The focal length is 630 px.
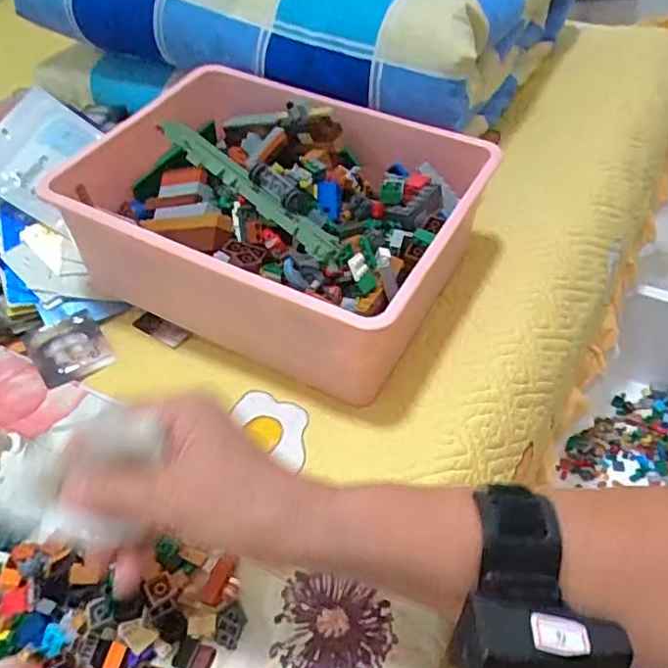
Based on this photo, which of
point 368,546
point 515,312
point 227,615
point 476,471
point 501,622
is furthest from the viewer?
point 515,312

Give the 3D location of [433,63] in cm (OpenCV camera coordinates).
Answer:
(8.4, -23.0, 53.6)

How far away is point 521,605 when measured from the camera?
0.264 m

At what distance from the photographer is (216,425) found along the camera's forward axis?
30.0 cm

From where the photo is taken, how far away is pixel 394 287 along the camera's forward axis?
1.523 feet

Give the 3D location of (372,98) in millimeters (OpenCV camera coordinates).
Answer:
(37, -224, 601)

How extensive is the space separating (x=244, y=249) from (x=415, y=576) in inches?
10.64

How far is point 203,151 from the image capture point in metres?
0.509

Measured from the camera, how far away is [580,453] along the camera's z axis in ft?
3.034

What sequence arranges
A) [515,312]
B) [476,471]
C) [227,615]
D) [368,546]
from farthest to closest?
[515,312] → [476,471] → [227,615] → [368,546]

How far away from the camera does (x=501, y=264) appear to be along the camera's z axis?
57.6 centimetres

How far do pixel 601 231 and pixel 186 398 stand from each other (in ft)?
1.589

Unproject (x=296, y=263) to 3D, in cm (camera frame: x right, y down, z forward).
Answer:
(-2.7, -4.9, 44.4)

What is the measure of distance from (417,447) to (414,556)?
0.537ft

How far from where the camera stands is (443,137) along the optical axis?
54.3 cm

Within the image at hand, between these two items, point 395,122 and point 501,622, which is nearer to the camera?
point 501,622

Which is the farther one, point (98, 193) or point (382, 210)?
point (98, 193)

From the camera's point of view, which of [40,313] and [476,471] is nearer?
[476,471]

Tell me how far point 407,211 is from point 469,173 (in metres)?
0.117

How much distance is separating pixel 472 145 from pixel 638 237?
31.1cm

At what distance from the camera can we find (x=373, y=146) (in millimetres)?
588

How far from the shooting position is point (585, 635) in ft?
0.833

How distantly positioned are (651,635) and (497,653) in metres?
0.090
